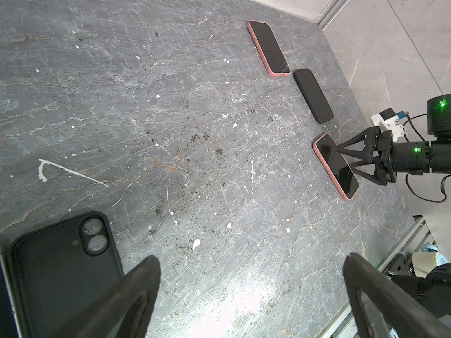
Fingertips to the black case at [60, 277], what's the distance in cm? Number only.
21.5
